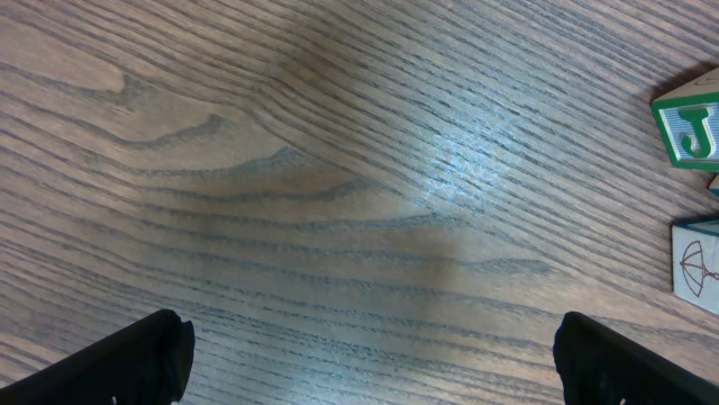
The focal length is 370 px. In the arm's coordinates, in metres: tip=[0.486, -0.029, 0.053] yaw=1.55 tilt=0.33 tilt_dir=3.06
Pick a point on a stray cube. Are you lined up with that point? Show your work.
Stray cube: at (685, 108)
Going straight down, the gripper lands at: (355, 267)
Offset right in the image ≈ 0.115 m
Offset up in the image ≈ 0.063 m
Image right, in the arm's axes = (cos(yaw), sin(yaw)) = (cos(1.55), sin(1.55)) = (0.021, 1.000)
Image up, in the arm's axes = (-sin(yaw), cos(yaw)) = (-1.000, 0.021)
Move = offset right × image right + offset up × image up = 0.115 × (0.021, 1.000) + 0.063 × (-1.000, 0.021) = (-0.061, 0.116) m
Target = tip + move = (0.486, -0.029) + (-0.061, 0.116) = (0.425, 0.087) m
Length of the move = √((-0.061)² + 0.116²) = 0.131 m
Lined up (within 0.02 m)? 0.131 ≥ 0.02, so no
